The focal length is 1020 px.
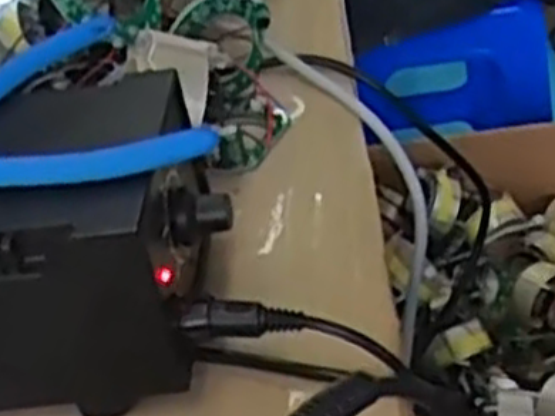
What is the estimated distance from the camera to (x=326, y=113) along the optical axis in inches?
22.30

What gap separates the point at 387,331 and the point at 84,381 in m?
0.130

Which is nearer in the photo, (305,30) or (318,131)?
(318,131)

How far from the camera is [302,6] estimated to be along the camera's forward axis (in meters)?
0.679

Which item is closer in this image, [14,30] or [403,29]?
[14,30]

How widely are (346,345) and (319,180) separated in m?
0.151

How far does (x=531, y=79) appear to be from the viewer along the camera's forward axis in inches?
54.76

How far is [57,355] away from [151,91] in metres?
0.114

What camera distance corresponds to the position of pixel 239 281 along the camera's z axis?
18.04 inches

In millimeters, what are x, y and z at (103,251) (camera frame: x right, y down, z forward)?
(-60, 15, 357)

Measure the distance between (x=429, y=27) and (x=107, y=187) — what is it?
0.920 m

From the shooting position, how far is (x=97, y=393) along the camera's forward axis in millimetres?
399

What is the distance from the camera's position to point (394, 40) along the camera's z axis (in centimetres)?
123.9

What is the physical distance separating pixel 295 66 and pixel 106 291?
9.88 inches

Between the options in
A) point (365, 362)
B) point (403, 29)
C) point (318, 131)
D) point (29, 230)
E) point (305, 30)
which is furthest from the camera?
point (403, 29)

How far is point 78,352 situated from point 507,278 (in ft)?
2.159

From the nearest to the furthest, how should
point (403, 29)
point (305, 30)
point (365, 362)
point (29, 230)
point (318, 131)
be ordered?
1. point (29, 230)
2. point (365, 362)
3. point (318, 131)
4. point (305, 30)
5. point (403, 29)

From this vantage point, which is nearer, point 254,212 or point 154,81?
point 154,81

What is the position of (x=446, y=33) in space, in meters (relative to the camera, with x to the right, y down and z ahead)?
(0.211, -0.218, 1.250)

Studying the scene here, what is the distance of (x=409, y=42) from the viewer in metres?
1.245

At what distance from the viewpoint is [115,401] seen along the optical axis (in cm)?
40.0

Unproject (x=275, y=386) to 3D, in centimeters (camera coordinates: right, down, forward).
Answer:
(0.0, 7.0, 40.5)

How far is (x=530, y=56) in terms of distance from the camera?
1355 millimetres
